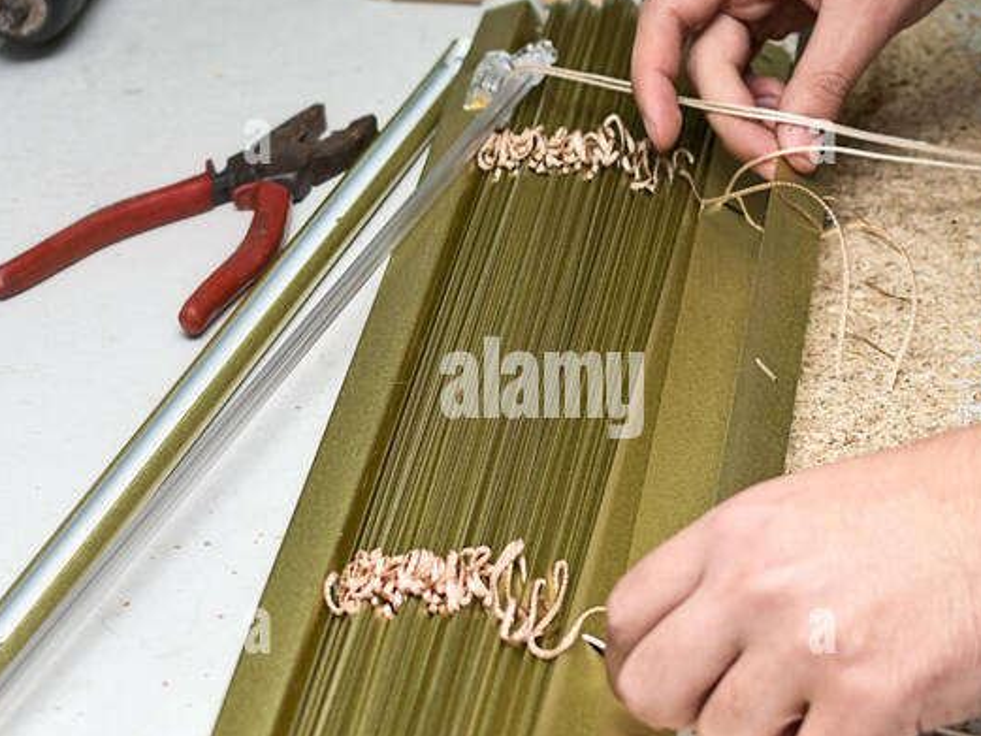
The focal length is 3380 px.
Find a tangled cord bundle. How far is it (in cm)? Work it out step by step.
Pixel: (460, 590)
Opposite edges: (324, 576), (599, 608)
Apparent size = √((599 - 324)² + (608 - 576)²) = 277 px
Physical size ≈ 9.4 cm
Depth = focal length × physical size / apparent size = 3380 × 9.4 / 277 = 114.7 cm
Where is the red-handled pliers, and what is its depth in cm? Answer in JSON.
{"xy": [200, 192], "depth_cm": 138.3}
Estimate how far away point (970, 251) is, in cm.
132.4
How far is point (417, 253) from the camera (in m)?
1.306
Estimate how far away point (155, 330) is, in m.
1.326
